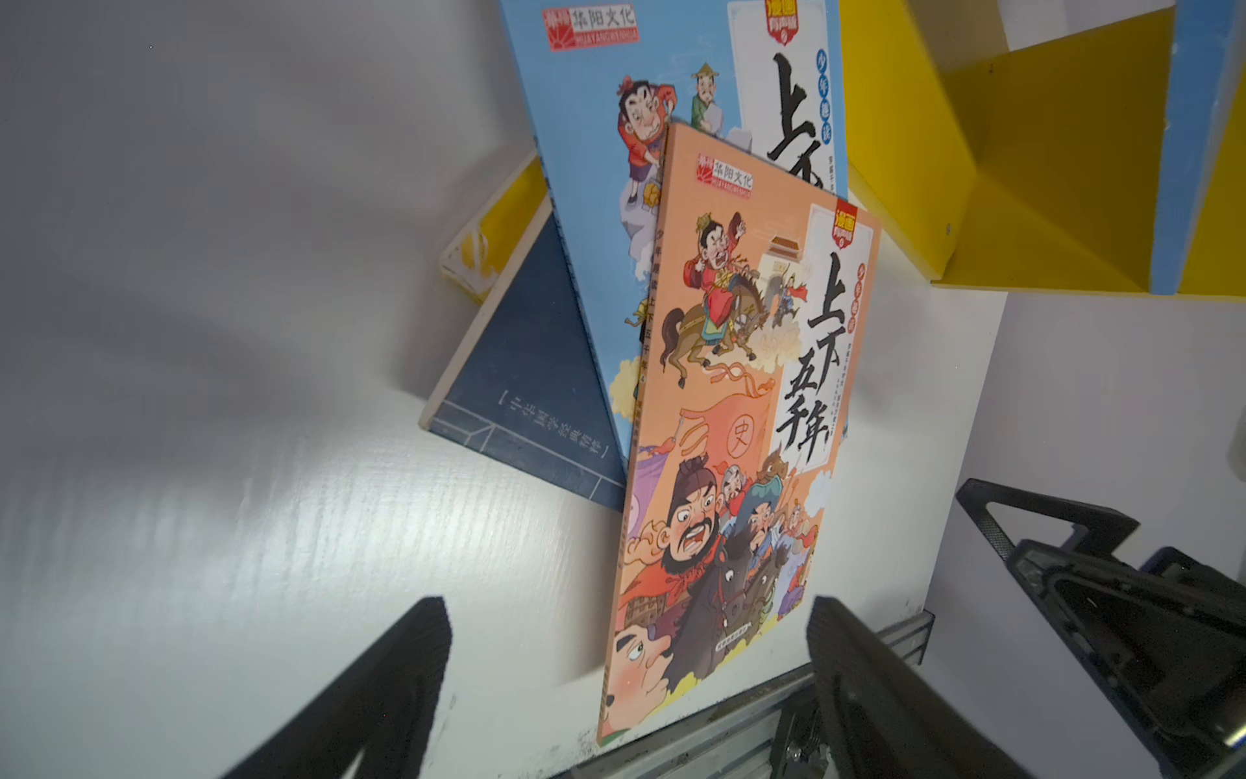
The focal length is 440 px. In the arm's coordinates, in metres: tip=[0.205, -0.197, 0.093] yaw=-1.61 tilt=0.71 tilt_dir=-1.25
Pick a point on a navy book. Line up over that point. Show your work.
Navy book: pixel (532, 397)
Where the gripper would land: (480, 477)
Offset right in the image ≈ 0.013 m
Offset up in the image ≈ 0.032 m
Image right, in the arm's axes = (cos(yaw), sin(yaw)) = (cos(-1.61), sin(-1.61)) = (-0.039, -0.999)
Image up, in the arm's axes = (-sin(yaw), cos(yaw)) = (0.999, -0.039)
Move = offset right × image right + offset up × image up = 0.013 × (-0.039, -0.999) + 0.032 × (0.999, -0.039) = (0.031, -0.014) m
Target = tip + move = (0.205, -0.197) + (0.031, -0.014) = (0.236, -0.211) m
Distance to move = √(0.031² + (-0.014)²) = 0.034 m
Lined up before moving (within 0.02 m)? 0.034 ≥ 0.02, so no
